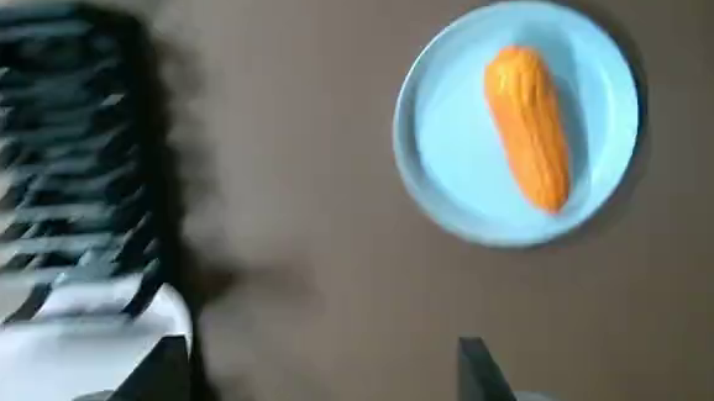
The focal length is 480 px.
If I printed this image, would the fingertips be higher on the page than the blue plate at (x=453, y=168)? nope
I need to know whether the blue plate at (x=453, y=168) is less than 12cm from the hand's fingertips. nope
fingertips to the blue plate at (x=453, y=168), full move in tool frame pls 9.0cm to the right, 3.3cm up, 24.0cm forward
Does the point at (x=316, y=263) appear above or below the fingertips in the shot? above
